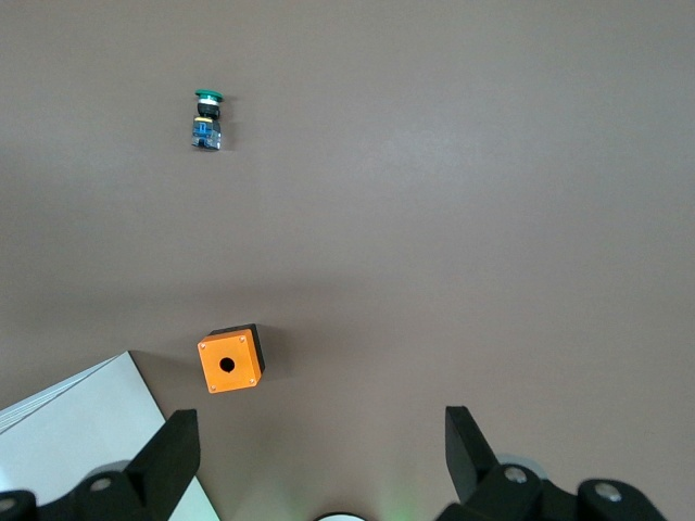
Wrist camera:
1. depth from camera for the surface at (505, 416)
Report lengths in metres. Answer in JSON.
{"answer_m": 0.677}
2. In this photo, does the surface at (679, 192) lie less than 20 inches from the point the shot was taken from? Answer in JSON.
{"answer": false}
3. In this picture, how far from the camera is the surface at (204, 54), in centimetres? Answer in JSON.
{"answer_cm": 61.0}
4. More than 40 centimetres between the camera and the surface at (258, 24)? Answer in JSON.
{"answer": true}
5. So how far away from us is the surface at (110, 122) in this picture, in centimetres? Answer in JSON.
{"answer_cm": 62.3}
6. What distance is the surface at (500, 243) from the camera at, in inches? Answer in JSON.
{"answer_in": 25.2}
